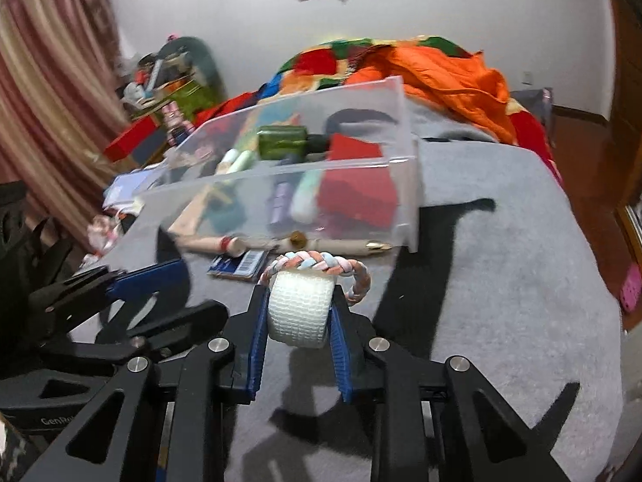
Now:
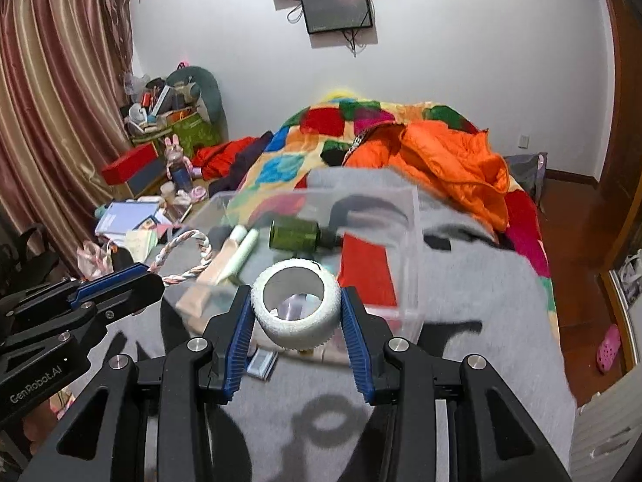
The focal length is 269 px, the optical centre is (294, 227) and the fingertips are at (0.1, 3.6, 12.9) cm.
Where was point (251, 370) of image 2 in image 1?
[239, 271]
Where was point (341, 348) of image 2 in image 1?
[335, 238]
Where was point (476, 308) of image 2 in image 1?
[486, 189]
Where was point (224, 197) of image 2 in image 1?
[214, 124]
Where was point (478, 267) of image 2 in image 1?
[483, 155]
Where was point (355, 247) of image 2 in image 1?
[345, 143]
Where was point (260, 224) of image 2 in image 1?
[252, 144]
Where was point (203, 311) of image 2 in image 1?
[197, 229]
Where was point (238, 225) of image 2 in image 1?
[231, 149]
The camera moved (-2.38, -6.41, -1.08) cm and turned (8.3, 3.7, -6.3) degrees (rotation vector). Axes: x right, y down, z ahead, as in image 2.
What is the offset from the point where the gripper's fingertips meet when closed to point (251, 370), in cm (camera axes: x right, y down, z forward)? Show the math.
Match in image 1: (239, 271)
Lens distortion: too large to triangulate
Depth by eye ≈ 20.5 cm
Right of the camera ≈ -3.7 cm
Down from the camera ≈ 12.2 cm
Offset = (right, down, depth) - fingertips = (-3.7, 12.2, 20.5) - (0.1, 3.6, 12.9) = (-3.8, 8.6, 7.6) cm
Between the fingers? no
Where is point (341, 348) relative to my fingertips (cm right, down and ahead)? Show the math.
Match in image 1: (335, 238)
Lens distortion: too large to triangulate
Depth by eye ≈ 20.5 cm
Right of the camera ≈ 3.9 cm
Down from the camera ≈ 10.0 cm
Offset = (right, down, depth) - fingertips = (3.9, 10.0, 20.5) - (0.1, 3.6, 12.9) = (3.8, 6.4, 7.6) cm
Between the fingers? no
